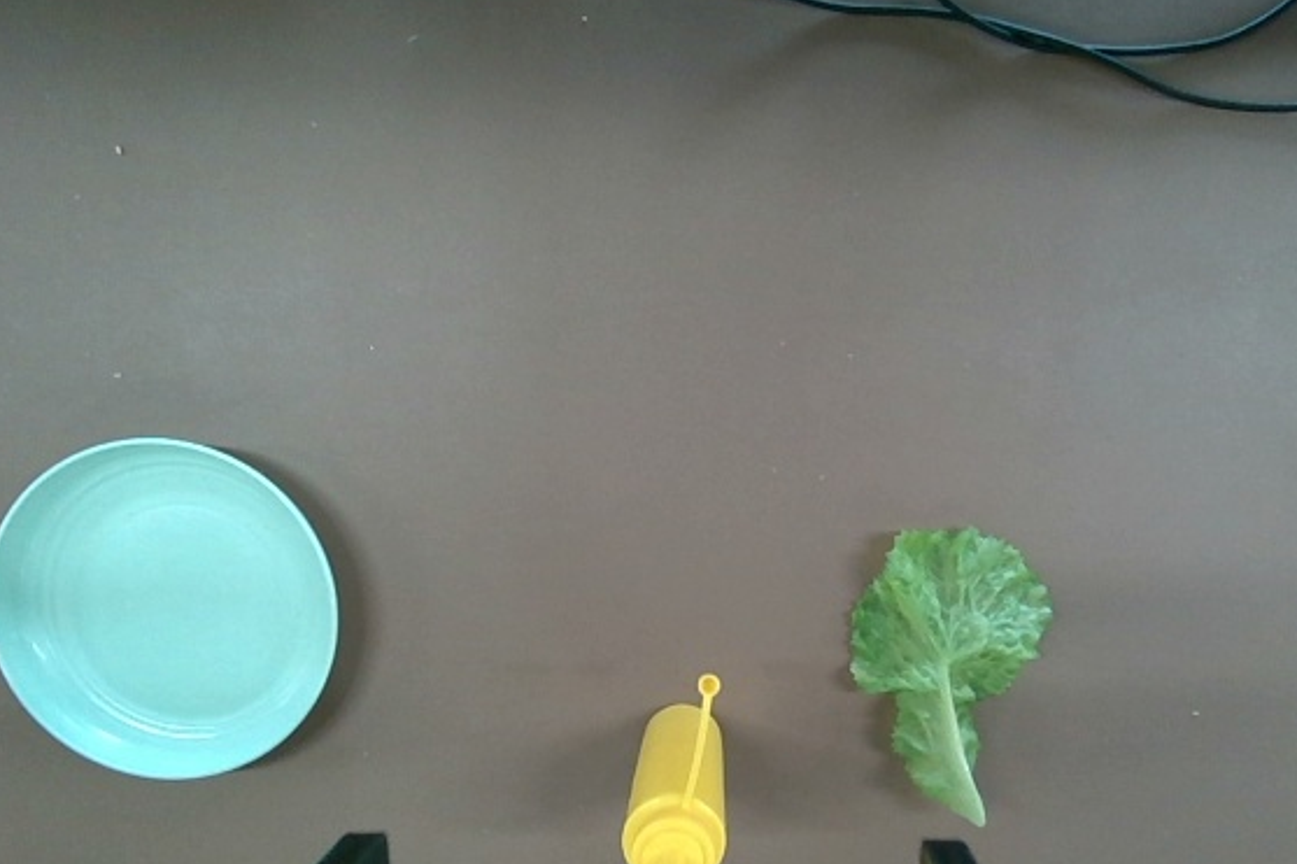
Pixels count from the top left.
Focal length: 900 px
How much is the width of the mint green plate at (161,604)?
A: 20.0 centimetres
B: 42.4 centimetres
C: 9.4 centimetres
A
